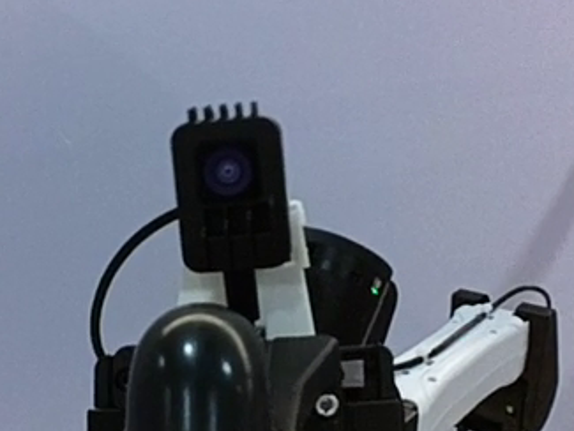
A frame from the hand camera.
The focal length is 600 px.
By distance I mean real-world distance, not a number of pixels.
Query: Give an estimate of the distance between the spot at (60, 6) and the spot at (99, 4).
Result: 6.0 cm
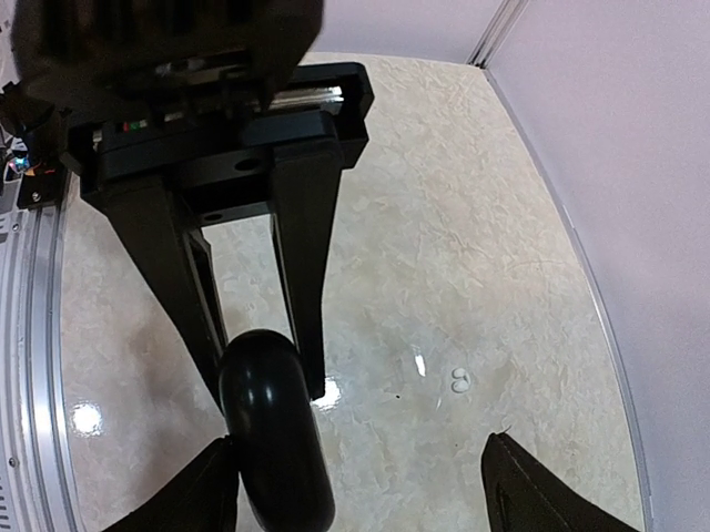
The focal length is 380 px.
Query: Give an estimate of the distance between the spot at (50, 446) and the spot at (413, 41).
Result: 84.0 cm
